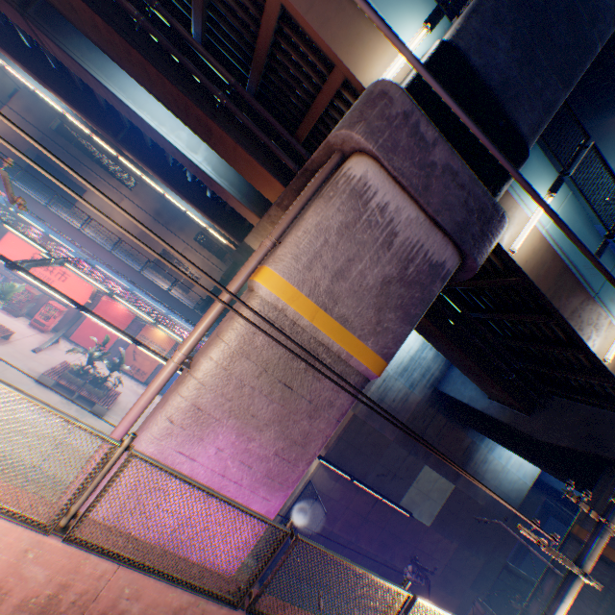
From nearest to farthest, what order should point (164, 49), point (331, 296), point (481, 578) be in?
point (331, 296), point (164, 49), point (481, 578)

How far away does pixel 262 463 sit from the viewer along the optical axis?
5.76 meters

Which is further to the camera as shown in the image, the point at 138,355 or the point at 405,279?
the point at 138,355

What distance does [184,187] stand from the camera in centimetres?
2367

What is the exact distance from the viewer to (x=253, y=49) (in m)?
7.80

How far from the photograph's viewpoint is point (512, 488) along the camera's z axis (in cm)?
2122

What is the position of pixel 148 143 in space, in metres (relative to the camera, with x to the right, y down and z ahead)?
(-11.46, -11.81, 22.16)

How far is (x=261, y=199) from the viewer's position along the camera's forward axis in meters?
14.6

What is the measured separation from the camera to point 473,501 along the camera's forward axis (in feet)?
66.5

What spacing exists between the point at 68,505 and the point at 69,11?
12.3m

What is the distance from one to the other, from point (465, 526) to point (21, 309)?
110 feet

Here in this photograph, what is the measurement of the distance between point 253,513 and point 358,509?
1689 centimetres

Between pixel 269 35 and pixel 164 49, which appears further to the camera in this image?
pixel 164 49

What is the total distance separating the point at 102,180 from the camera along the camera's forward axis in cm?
4019

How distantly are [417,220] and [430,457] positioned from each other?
17706 mm

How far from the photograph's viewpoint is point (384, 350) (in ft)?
20.4

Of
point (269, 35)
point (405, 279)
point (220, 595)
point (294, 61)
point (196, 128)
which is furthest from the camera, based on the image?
point (196, 128)

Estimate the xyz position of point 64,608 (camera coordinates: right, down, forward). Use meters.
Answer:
(-2.76, 3.43, 3.50)

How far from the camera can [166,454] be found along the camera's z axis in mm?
5242

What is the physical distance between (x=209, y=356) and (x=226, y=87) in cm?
785

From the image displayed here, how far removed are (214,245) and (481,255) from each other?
143 feet

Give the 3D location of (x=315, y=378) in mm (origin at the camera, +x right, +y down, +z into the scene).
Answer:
(157, 1354, 5895)
